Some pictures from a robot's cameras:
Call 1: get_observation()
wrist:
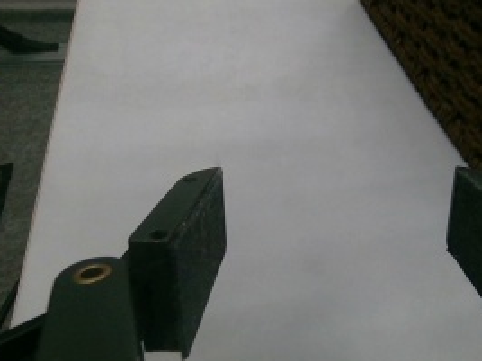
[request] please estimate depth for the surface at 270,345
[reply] 14.6 centimetres
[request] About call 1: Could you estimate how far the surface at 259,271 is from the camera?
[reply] 16.3 centimetres
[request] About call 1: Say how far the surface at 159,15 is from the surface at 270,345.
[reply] 22.3 centimetres
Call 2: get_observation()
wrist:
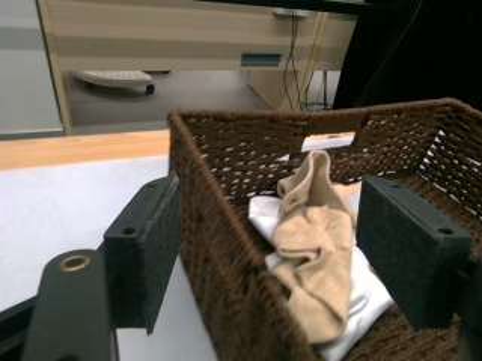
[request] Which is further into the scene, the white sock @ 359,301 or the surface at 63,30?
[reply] the surface at 63,30
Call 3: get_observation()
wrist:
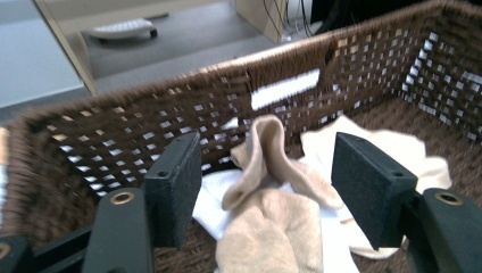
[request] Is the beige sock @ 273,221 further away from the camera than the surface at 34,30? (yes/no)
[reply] no
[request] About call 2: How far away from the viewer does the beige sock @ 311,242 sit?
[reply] 28.4 centimetres
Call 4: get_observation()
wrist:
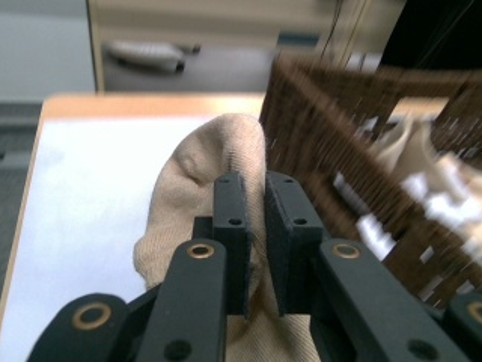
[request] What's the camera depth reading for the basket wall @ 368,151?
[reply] 18.5 centimetres
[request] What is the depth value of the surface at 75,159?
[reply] 31.4 centimetres
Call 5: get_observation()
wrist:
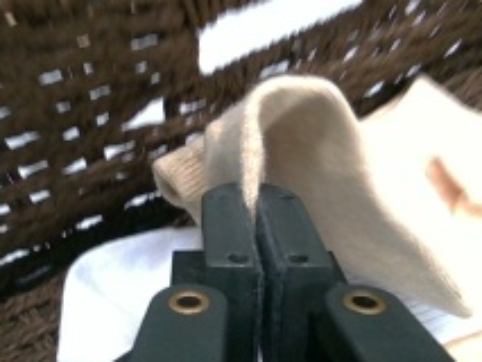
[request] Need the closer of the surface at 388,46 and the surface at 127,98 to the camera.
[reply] the surface at 127,98
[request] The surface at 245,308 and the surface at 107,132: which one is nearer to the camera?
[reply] the surface at 245,308
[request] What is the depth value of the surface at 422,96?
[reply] 23.5 centimetres
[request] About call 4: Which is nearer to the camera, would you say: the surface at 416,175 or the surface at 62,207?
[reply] the surface at 62,207
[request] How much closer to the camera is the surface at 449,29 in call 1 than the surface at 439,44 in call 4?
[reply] 120.5 centimetres
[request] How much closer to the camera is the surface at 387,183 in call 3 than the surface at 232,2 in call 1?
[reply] 21.5 centimetres
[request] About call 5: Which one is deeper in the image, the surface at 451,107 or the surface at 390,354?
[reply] the surface at 451,107
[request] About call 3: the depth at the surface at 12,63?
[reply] 106.5 centimetres
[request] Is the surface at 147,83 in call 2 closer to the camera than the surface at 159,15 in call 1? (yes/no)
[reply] no
